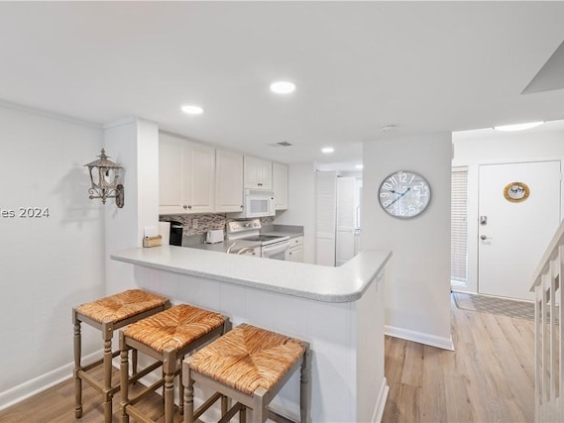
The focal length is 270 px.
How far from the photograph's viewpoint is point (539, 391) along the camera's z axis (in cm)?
171

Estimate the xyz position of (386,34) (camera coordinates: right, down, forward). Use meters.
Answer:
(0.43, -0.74, 1.12)

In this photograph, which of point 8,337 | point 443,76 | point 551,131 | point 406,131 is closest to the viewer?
point 443,76

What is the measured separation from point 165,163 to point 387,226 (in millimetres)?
2398

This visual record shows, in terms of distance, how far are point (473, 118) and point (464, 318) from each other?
2.51m

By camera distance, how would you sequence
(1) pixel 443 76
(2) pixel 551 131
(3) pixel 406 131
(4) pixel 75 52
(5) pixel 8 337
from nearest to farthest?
(4) pixel 75 52
(1) pixel 443 76
(5) pixel 8 337
(3) pixel 406 131
(2) pixel 551 131

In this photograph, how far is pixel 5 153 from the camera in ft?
6.10

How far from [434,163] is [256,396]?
262 cm

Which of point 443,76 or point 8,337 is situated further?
point 8,337

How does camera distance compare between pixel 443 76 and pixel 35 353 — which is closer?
pixel 443 76

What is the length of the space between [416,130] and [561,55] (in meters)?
1.04

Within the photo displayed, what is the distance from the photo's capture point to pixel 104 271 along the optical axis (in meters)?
2.41

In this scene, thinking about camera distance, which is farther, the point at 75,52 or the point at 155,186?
the point at 155,186

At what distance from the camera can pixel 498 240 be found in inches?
156

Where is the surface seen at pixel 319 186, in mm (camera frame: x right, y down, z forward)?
(664, -437, 4727)

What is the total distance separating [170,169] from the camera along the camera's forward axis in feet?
8.67

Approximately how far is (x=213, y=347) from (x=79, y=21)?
59.5 inches

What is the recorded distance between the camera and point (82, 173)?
7.39 ft

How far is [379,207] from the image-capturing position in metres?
2.97

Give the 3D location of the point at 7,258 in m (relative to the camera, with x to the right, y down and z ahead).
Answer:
(-1.94, 0.33, 1.88)

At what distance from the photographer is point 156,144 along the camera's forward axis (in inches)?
91.6

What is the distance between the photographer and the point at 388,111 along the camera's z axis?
6.73ft

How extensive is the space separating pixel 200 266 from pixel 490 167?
14.5ft
